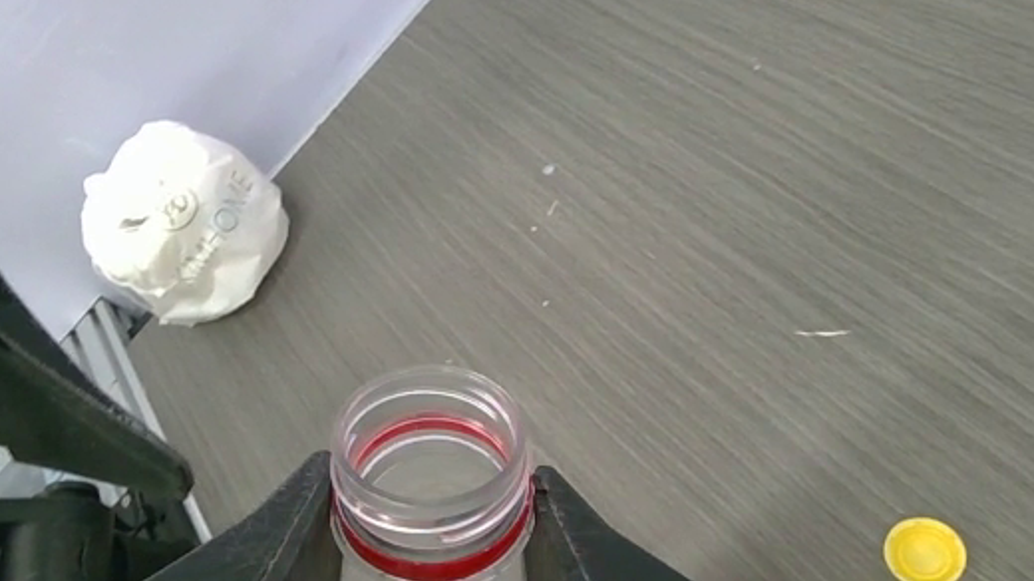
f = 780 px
Is the white cloth at (181, 217) wider than a width of 7.5 in?
(a) No (b) Yes

a

left or right: which way should the white cloth at (181, 217) move to be centred horizontally in the shot?
(a) right (b) left

a

